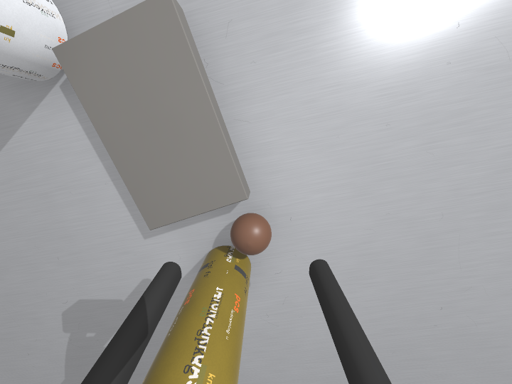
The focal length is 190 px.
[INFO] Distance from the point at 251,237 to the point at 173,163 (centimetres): 9.2cm
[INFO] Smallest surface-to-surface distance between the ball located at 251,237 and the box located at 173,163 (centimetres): 1.5cm
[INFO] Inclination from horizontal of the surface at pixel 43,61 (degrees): 90°
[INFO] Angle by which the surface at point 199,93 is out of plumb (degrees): 90°
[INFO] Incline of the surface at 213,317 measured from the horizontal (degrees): 90°
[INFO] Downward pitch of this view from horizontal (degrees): 74°
